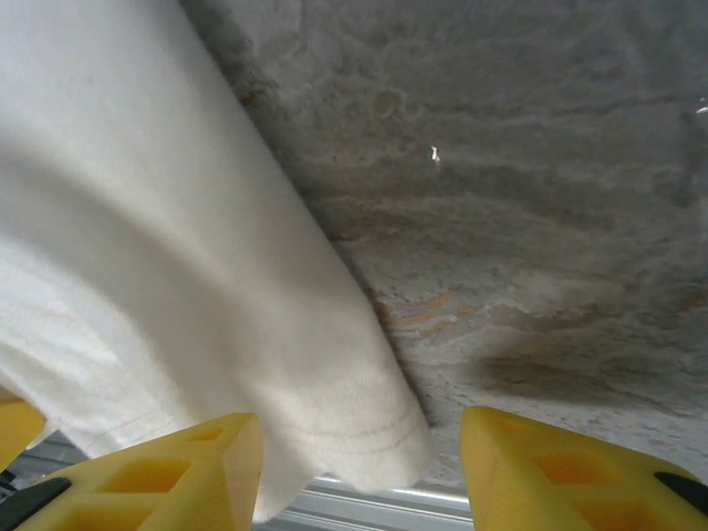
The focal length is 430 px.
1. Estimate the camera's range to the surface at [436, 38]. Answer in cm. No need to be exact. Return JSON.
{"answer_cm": 5}
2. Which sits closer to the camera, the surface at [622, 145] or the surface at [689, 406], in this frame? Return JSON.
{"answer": "surface at [622, 145]"}
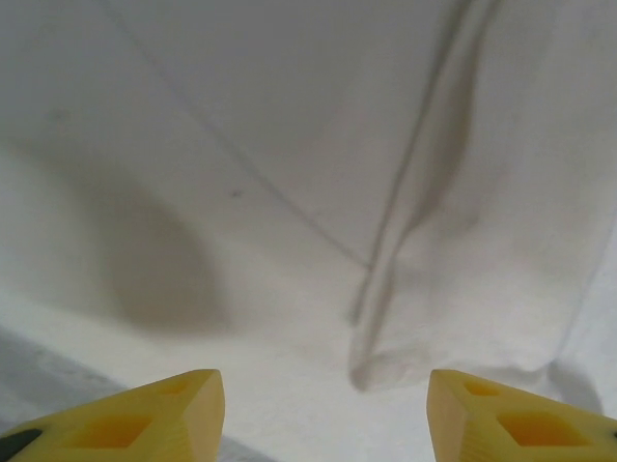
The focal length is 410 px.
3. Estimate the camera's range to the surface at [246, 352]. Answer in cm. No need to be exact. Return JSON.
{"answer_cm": 12}
